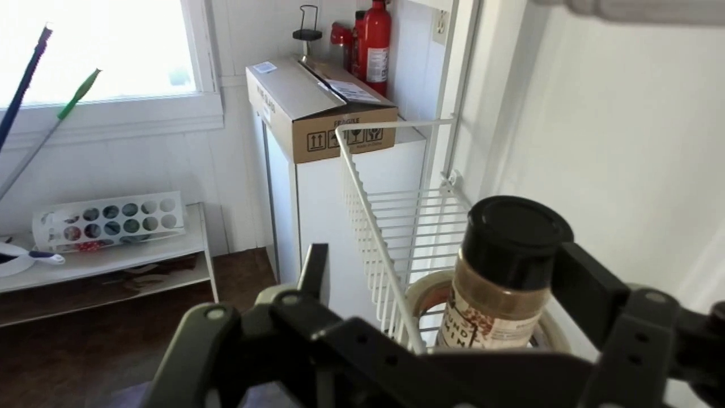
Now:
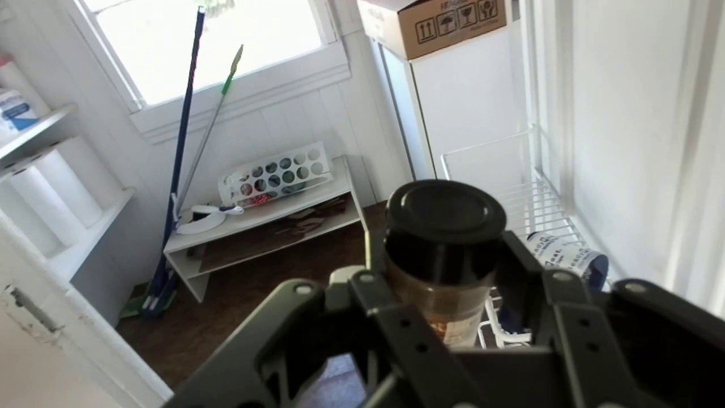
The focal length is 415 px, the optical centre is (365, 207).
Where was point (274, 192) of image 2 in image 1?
[109, 240]
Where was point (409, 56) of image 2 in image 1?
[296, 160]
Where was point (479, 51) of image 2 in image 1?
[361, 165]
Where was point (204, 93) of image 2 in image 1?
[35, 112]
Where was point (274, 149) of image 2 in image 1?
[118, 187]
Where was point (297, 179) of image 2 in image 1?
[142, 229]
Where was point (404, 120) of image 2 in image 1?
[276, 199]
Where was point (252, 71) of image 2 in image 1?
[104, 100]
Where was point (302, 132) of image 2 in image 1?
[156, 174]
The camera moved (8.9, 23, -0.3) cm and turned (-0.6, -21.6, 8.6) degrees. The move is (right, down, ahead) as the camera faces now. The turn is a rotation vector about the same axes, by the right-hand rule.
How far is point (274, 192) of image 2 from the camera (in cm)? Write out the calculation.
Match in image 1: (109, 240)
Lens distortion: small
Corrected for the turn = (109, 240) rotated by (0.6, 21.6, -8.6) degrees = (297, 253)
Shift in y = 253 - 192 = 61 px
Pixels from centre = 253 - 207 = 46 px
Depth = (focal length · move down - pixels from centre · move ahead) / shift = (415 · 23 - 46 · (-0.3)) / 61 = (9545 - (-13.8)) / 61 = 9558.8 / 61 = 156.7 cm
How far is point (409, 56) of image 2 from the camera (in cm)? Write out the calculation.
Match in image 1: (296, 160)
Lens distortion: small
Corrected for the turn = (296, 160) rotated by (0.6, 21.6, -8.6) degrees = (447, 154)
Shift in y = 154 - 56 = 98 px
Pixels from centre = 154 - 207 = -53 px
Depth = (focal length · move down - pixels from centre · move ahead) / shift = (415 · 23 - (-53) · (-0.3)) / 98 = (9545 - 15.9) / 98 = 9529.1 / 98 = 97.2 cm
